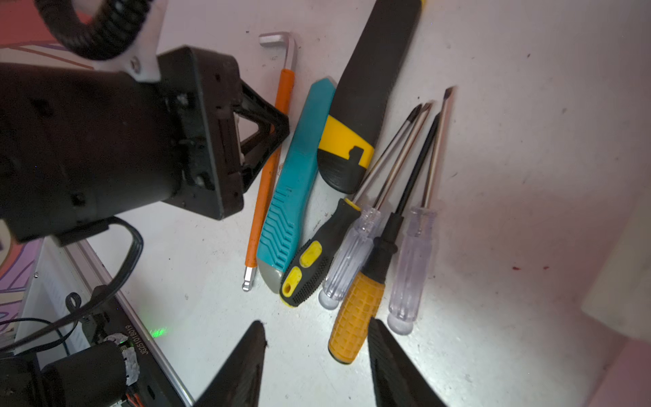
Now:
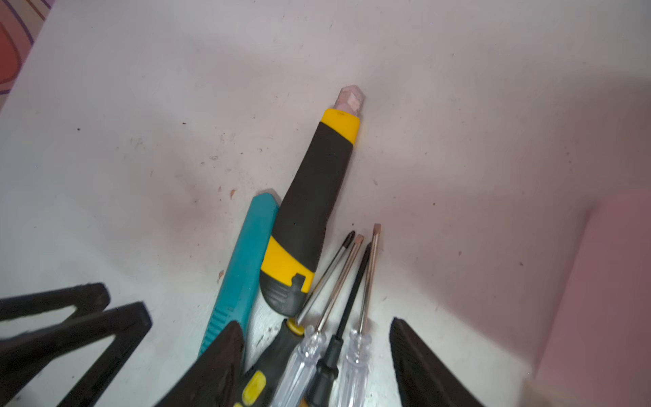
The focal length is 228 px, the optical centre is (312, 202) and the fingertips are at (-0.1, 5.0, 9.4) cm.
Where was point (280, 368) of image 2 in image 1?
[336, 240]
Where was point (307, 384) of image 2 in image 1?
[364, 260]
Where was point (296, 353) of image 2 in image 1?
[353, 228]
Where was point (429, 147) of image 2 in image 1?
out of view
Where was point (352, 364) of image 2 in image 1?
[413, 237]
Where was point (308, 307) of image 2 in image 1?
[365, 185]
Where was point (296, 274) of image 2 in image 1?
[354, 147]
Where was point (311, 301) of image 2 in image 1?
[369, 179]
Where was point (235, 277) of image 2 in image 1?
[294, 161]
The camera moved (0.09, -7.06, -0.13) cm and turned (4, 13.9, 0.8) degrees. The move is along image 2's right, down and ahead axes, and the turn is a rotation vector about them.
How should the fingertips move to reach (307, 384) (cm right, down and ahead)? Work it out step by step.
Match in image 1: (364, 260)
Lens distortion: small
With the camera's turn undone = (364, 260) rotated by (-4, -13.9, -0.8) degrees = (309, 275)
Shift in y = 275 - 384 = -109 px
Pixels from centre = 275 - 202 = 73 px
Depth = (focal length · move down - pixels from centre · move ahead) / shift = (228 · (-7.06) - 73 · (-0.13)) / (-109) = (-1609.68 - (-9.49)) / (-109) = -1600.19 / (-109) = 14.7 cm
Right of the camera ≈ -0.3 cm
Down from the camera ≈ 11.0 cm
From the fingertips = (right, down, depth) - fingertips = (-0.3, 11.0, 14.7) - (-0.1, 5.0, 9.4) = (-0.2, 6.0, 5.3) cm
Would closing now pinch that exact spot? no
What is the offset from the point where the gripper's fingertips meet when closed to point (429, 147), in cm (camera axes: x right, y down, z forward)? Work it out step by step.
Match in image 1: out of view, so can't triangulate
Depth ≈ 16.5 cm
Right of the camera ≈ 8.5 cm
Down from the camera ≈ -3.8 cm
From the fingertips = (right, down, depth) - fingertips = (8.5, -3.8, 16.5) - (-0.1, 5.0, 9.4) = (8.6, -8.8, 7.1) cm
Would closing now pinch that exact spot? no
